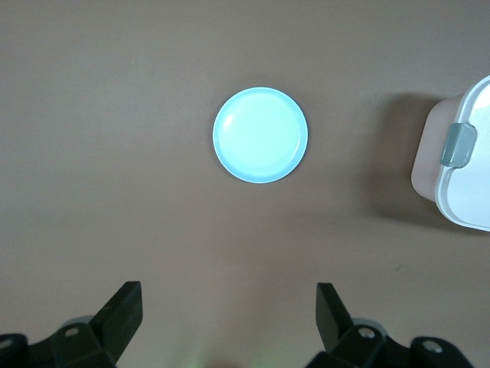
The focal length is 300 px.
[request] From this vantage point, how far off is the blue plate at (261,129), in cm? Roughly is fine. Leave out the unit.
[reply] 59
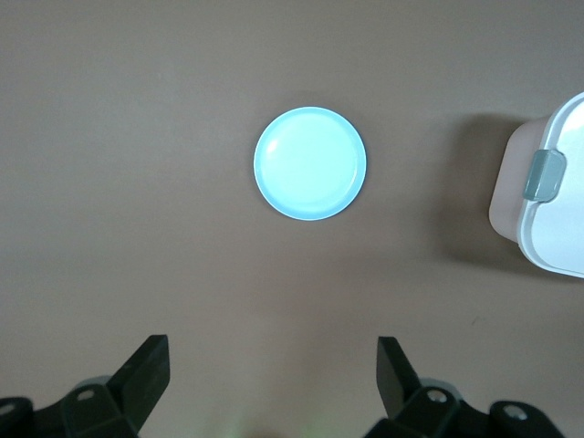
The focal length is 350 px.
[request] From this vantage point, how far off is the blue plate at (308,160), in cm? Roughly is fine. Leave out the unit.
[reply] 59
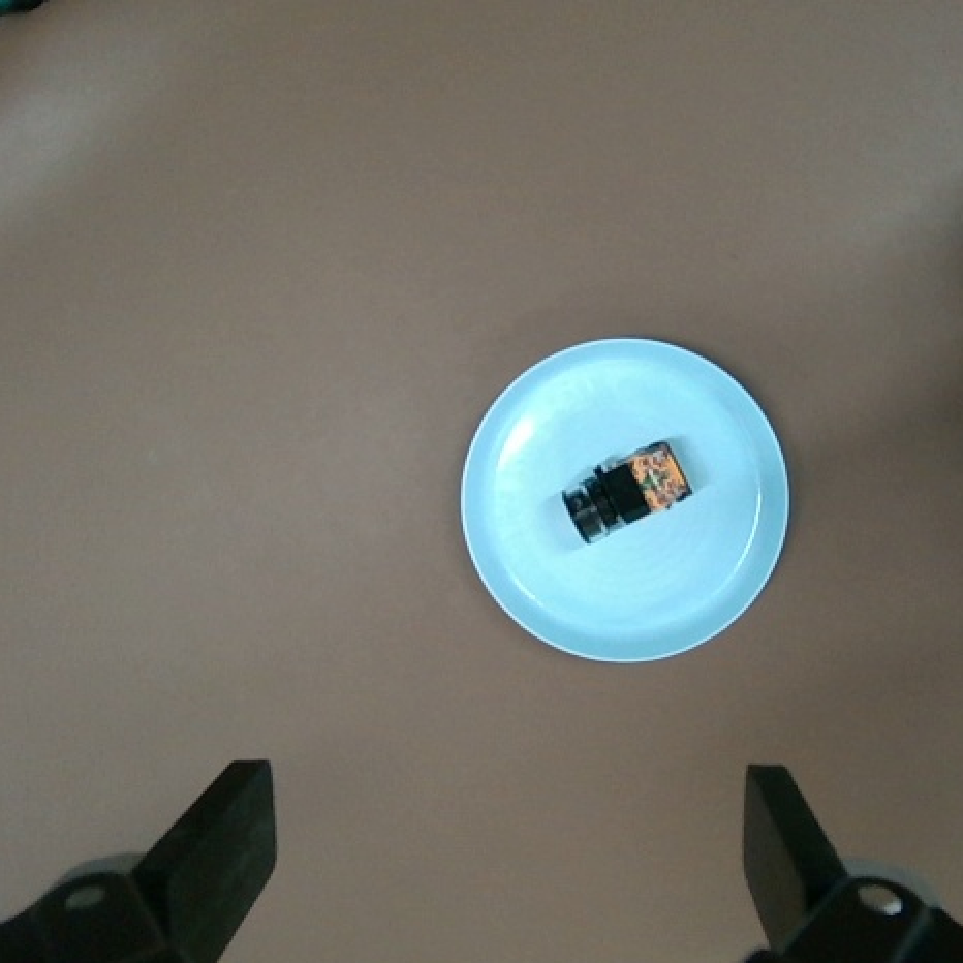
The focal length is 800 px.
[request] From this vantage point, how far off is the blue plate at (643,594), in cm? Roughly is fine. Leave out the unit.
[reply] 47
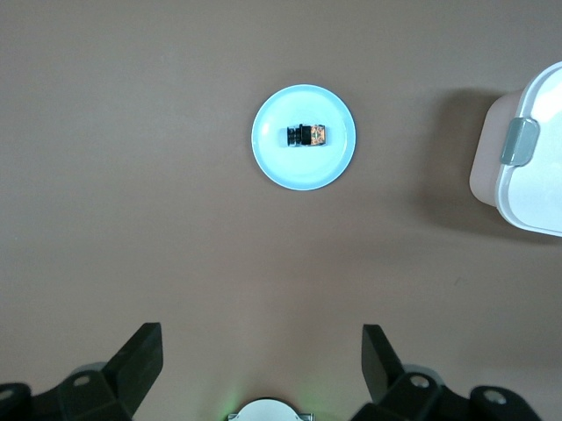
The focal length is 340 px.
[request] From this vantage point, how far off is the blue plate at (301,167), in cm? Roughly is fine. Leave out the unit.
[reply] 63
